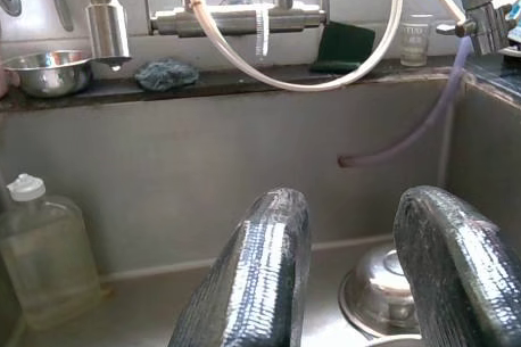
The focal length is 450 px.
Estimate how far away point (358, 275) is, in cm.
51.4
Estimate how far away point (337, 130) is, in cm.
54.3
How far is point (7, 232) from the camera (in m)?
0.436
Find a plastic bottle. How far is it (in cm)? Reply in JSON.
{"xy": [41, 237], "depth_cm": 44.6}
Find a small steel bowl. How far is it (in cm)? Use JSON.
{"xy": [51, 74], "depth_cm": 44.9}
